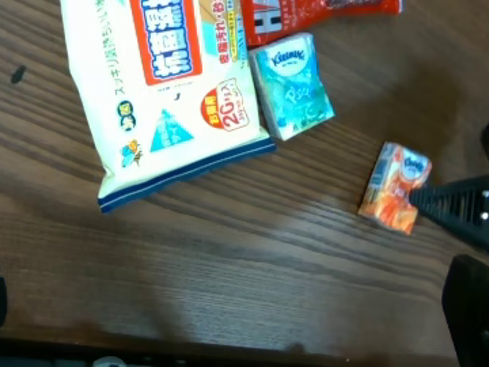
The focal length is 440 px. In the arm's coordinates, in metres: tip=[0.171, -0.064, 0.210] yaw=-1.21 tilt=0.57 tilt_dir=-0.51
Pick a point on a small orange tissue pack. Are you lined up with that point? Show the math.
Small orange tissue pack: at (404, 167)
Spot straight below the gripper: (75, 141)
Error right in the picture ≈ 0.290 m
Error up in the picture ≈ -0.037 m
Picture right, in the arm's axes = (cos(yaw), sin(yaw)) = (cos(-1.21), sin(-1.21)) = (0.353, -0.936)
Picture up, in the arm's axes = (-sin(yaw), cos(yaw)) = (0.936, 0.353)
Move = error right × picture right + error up × picture up = 0.290 × (0.353, -0.936) + (-0.037) × (0.936, 0.353) = (0.068, -0.285) m
Goal = tip + move = (0.171, -0.064) + (0.068, -0.285) = (0.239, -0.349) m
Length of the move = √(0.068² + (-0.285)²) = 0.293 m
Lined up (within 0.02 m)? 0.293 ≥ 0.02, so no
